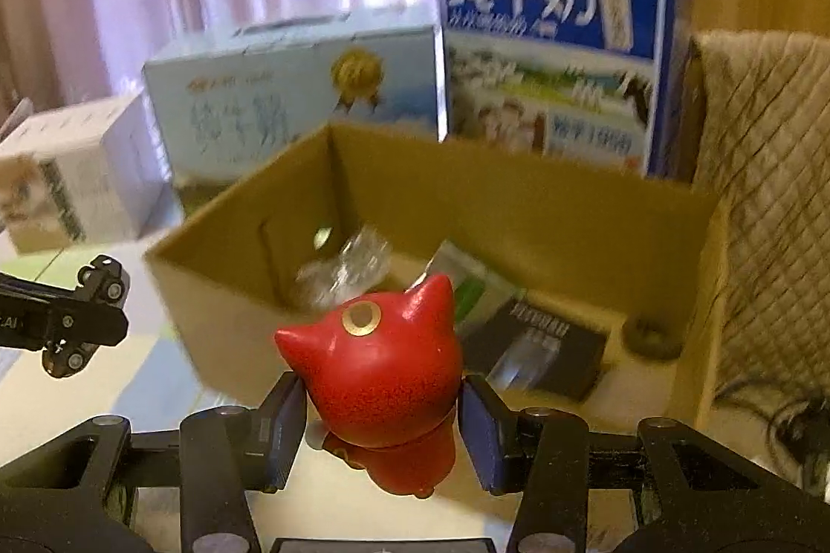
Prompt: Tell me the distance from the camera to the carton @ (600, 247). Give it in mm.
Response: It's roughly 397 millimeters from the lens.

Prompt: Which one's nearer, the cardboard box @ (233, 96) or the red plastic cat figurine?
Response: The red plastic cat figurine is nearer the lens.

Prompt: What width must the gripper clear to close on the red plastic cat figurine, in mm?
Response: That'd be about 36 millimeters.

